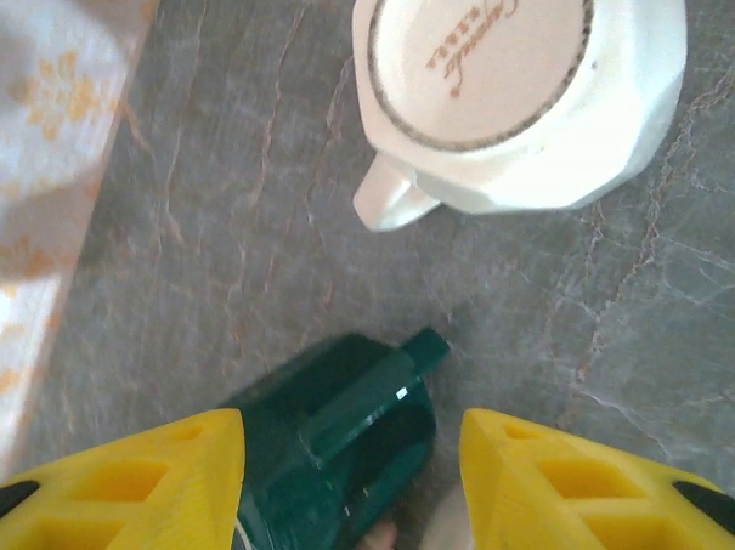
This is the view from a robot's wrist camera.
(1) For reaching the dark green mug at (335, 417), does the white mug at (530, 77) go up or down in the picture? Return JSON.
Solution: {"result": "down"}
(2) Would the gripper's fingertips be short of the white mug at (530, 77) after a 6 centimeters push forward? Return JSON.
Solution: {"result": false}
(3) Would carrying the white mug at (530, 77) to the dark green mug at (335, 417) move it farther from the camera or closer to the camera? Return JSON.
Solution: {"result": "farther"}
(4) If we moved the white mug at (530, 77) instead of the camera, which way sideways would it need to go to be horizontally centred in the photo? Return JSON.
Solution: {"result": "left"}
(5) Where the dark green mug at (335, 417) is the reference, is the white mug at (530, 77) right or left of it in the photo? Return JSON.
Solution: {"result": "right"}
